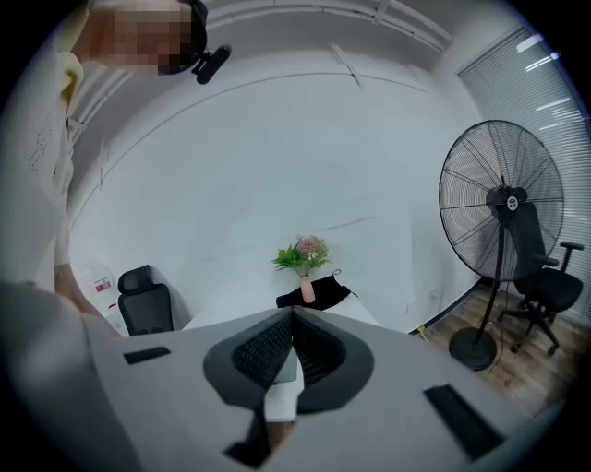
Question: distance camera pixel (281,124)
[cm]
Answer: 66.3 centimetres

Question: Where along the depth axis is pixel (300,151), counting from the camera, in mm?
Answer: 681 millimetres

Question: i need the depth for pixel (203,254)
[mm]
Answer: 714 millimetres

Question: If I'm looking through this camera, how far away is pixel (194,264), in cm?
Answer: 71.7 centimetres

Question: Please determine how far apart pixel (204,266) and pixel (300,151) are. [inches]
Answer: 33.1 inches

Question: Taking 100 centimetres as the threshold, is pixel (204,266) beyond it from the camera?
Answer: no

